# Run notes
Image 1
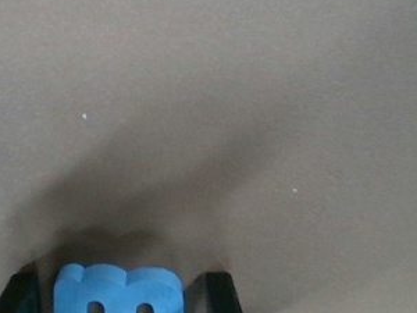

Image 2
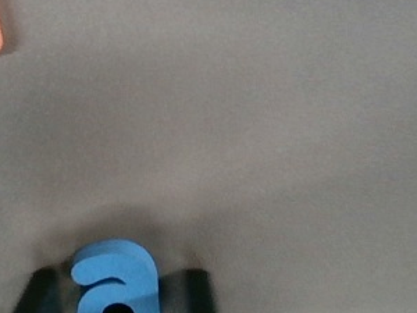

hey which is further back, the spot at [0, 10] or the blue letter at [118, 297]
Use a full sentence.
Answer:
Between the spot at [0, 10] and the blue letter at [118, 297], the one lying at greater depth is the blue letter at [118, 297].
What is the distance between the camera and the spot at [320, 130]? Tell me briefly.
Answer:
The depth of the spot at [320, 130] is 15.1cm.
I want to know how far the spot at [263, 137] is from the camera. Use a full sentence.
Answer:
Seen from the camera, the spot at [263, 137] lies at a depth of 15.0cm.
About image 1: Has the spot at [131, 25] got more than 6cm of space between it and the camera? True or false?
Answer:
True.
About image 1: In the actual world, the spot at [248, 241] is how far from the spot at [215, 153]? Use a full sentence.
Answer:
The spot at [215, 153] lies at a distance from the spot at [248, 241] of about 2.7cm.
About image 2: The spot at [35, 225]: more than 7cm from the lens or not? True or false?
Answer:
True.
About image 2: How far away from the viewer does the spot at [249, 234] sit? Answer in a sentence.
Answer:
The camera's distance to the spot at [249, 234] comes out to 15.9cm.
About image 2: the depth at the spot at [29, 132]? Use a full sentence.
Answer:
The spot at [29, 132] has a depth from the camera of 14.3cm.
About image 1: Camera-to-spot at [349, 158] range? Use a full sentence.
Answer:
Relative to the camera, the spot at [349, 158] sits at a depth of 15.3cm.
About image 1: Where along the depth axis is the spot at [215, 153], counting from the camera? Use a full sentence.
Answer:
The estimated depth of the spot at [215, 153] from the camera is 15.0cm.
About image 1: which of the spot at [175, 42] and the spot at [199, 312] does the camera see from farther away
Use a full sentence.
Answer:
Between the spot at [175, 42] and the spot at [199, 312], the one lying at greater depth is the spot at [199, 312].
